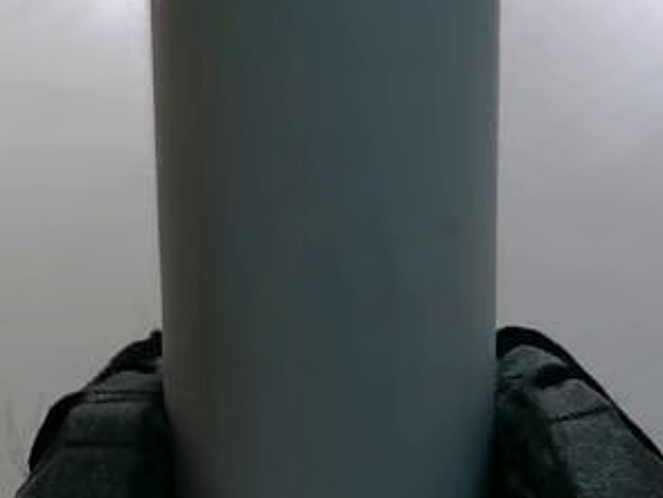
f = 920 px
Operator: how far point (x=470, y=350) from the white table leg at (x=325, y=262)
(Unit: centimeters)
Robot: 1.5cm
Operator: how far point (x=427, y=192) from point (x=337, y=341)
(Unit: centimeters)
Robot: 1.3cm
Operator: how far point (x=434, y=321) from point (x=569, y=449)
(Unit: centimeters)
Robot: 1.4cm
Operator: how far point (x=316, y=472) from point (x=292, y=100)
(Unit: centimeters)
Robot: 2.9cm
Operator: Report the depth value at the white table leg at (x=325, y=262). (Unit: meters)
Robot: 0.071m
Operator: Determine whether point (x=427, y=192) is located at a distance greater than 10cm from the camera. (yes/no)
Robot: no
